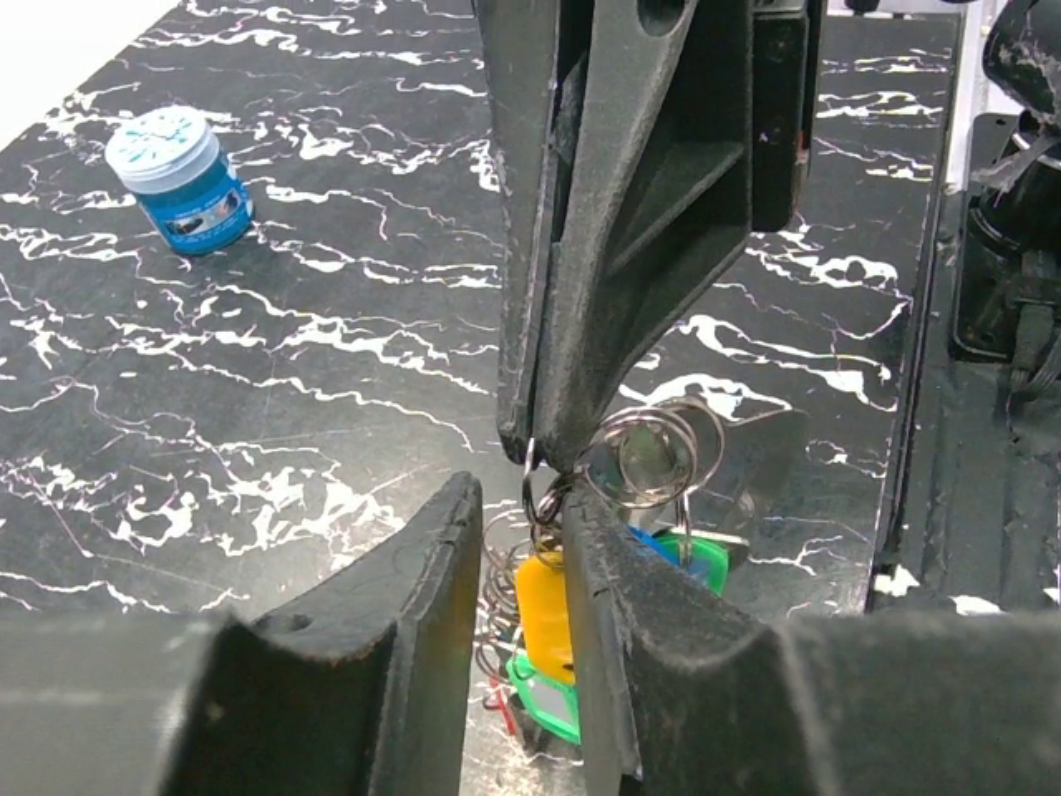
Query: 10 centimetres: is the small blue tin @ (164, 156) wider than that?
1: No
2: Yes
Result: 1
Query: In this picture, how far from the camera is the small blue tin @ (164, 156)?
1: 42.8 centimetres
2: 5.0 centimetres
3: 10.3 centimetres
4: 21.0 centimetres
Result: 1
